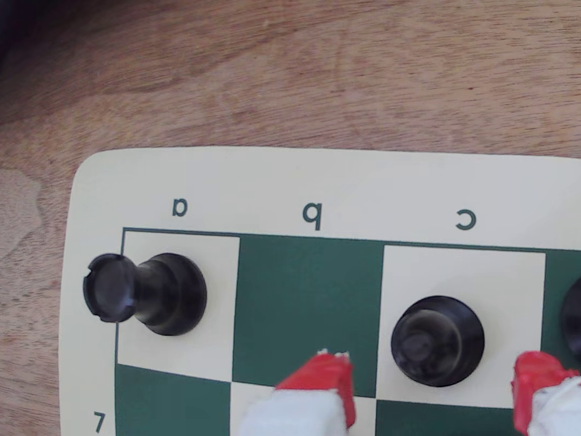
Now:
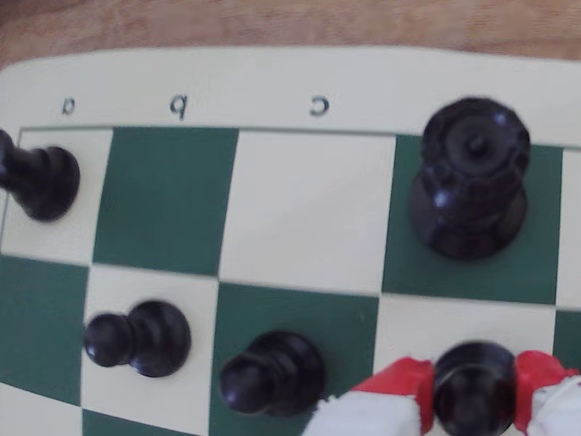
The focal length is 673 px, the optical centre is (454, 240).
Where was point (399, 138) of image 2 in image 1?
[548, 254]
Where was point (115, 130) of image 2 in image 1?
[242, 238]
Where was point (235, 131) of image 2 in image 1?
[380, 245]
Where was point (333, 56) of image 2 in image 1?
[474, 166]
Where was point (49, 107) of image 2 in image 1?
[156, 207]
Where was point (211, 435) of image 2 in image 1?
out of view
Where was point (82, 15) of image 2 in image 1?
[177, 101]
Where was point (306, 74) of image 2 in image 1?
[448, 185]
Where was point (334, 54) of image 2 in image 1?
[474, 164]
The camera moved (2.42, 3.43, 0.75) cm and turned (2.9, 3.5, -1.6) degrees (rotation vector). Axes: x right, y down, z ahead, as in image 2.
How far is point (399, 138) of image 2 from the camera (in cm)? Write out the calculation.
Match in image 1: (548, 254)
Lens distortion: small
Without the rotation = (548, 254) rotated by (-2.9, -3.5, 1.6) degrees = (506, 290)
Parallax in y = 290 - 138 = 152 px
Pixels from centre = 290 - 240 = 50 px
Depth = (focal length * move down - pixels from centre * move ahead) / parallax = (673 * 3.43 - 50 * 0.75) / 152 = (2308.39 - 37.5) / 152 = 2270.89 / 152 = 14.9 cm
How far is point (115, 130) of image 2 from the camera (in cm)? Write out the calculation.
Match in image 1: (242, 238)
Lens distortion: too large to triangulate
Estimated depth ~ 15.0 cm
